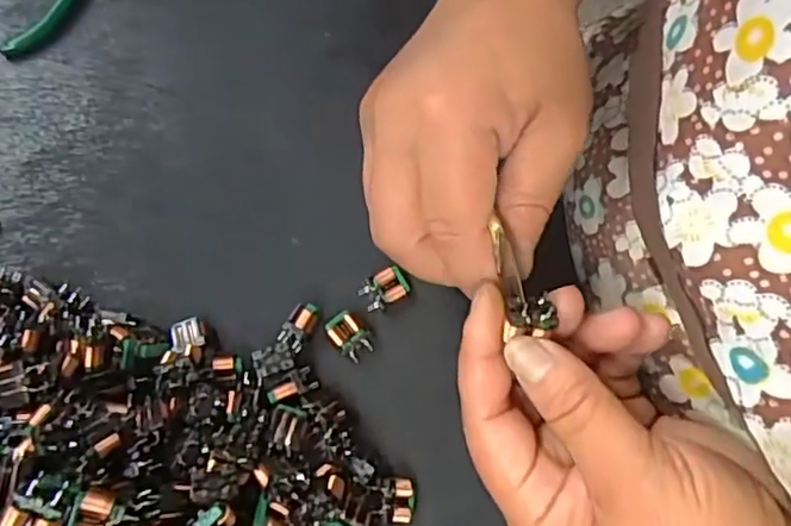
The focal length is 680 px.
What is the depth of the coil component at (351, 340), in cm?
28.4
